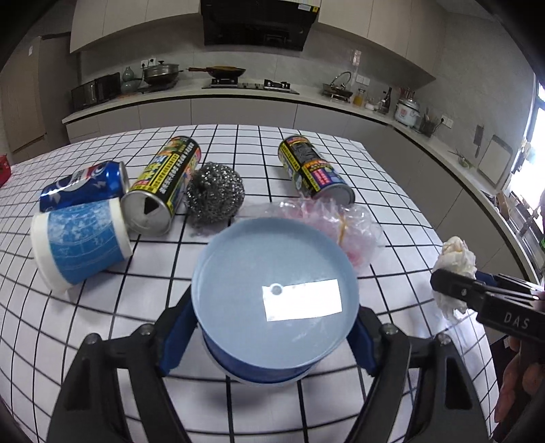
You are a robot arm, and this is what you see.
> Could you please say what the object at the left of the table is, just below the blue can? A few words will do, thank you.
A blue-and-white paper cup
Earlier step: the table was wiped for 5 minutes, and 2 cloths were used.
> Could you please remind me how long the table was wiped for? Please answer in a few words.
For 5 minutes
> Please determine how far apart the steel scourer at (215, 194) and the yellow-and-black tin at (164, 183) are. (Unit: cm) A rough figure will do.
5
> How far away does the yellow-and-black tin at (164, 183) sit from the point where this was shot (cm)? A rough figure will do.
18
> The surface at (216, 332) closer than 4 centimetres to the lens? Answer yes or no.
No
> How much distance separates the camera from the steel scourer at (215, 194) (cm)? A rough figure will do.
18
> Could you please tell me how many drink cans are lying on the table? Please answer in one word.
Three
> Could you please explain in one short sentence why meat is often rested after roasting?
Resting lets the meat hold on to more of its juices when it is cut.
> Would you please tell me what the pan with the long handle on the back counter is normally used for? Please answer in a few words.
Frying food
